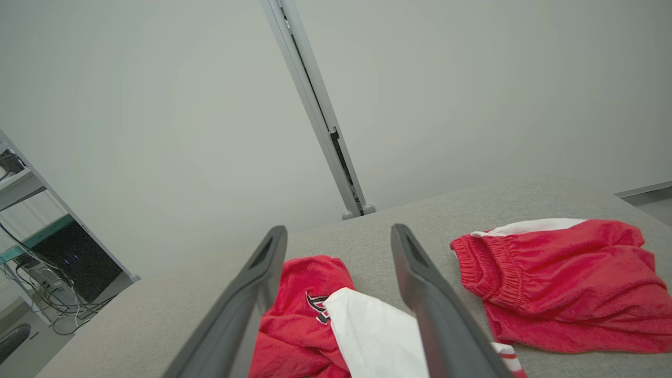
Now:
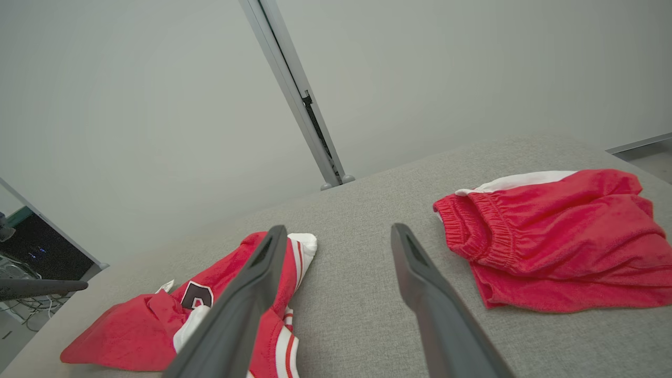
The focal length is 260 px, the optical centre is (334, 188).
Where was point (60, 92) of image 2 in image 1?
[114, 118]
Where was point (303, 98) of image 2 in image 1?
[331, 134]
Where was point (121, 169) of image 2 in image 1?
[159, 188]
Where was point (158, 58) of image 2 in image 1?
[204, 93]
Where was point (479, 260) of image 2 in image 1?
[490, 299]
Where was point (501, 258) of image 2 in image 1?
[510, 299]
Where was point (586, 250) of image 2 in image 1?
[588, 296]
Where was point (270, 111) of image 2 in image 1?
[299, 142]
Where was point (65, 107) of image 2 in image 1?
[117, 131]
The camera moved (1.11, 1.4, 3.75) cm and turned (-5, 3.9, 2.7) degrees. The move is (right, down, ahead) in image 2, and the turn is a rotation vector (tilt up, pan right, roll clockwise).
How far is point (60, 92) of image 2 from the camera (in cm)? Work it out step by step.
Match in image 1: (114, 118)
Lens distortion: too large to triangulate
Depth by eye: about 64.2 cm
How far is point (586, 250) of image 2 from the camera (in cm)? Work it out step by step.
Match in image 1: (588, 296)
Lens distortion: too large to triangulate
Depth by eye: about 17.3 cm
